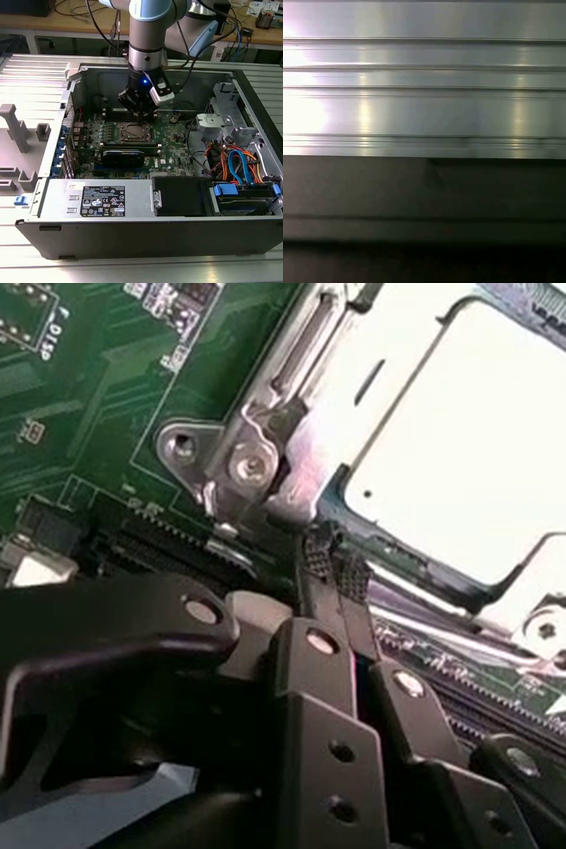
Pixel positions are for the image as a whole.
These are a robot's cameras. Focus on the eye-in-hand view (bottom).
If you measured straight from point [210, 397] to point [263, 336] with a ruler, what would you get? ~0.014m
Along the viewing direction, how far away is point [363, 365]? Depth: 0.140m.
how far away is point [320, 847] from the camera in this shot That's 0.076m.
In three-dimensional space, how far apart are point [363, 365] and point [369, 501]? Looks like 0.025m.
Looking at this photo, what's the depth of point [175, 458]? The depth is 0.152m.
